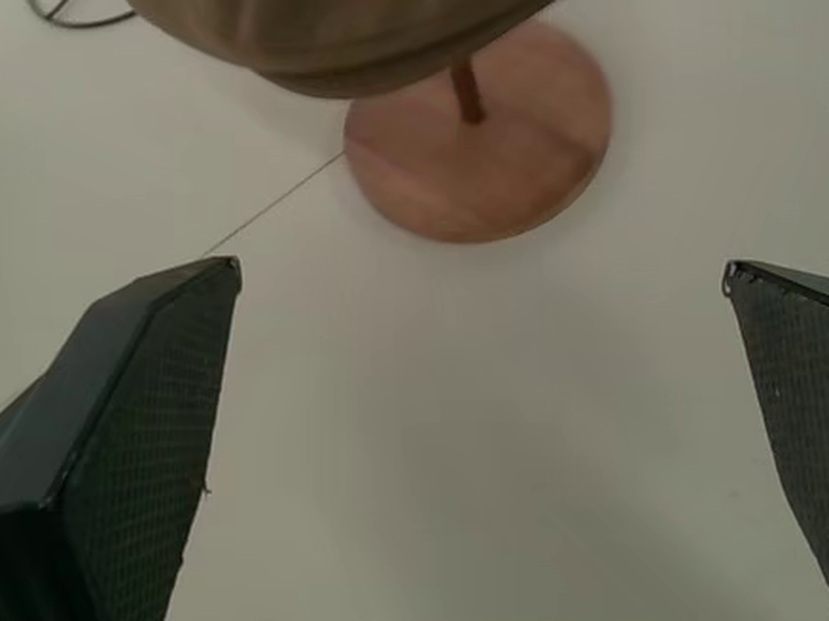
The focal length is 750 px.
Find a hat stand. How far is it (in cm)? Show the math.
Location: (474, 156)
Edge pixels: (368, 199), (608, 90)
Size in the image = sqrt((608 - 368)**2 + (199 - 90)**2) = 264 px
True size ~ 13.4 cm
Distance = focal length * true size / size in the image = 750 * 13.4 / 264 = 38.1 cm
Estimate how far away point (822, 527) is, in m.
0.081
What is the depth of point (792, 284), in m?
0.088
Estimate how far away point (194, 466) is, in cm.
8.5
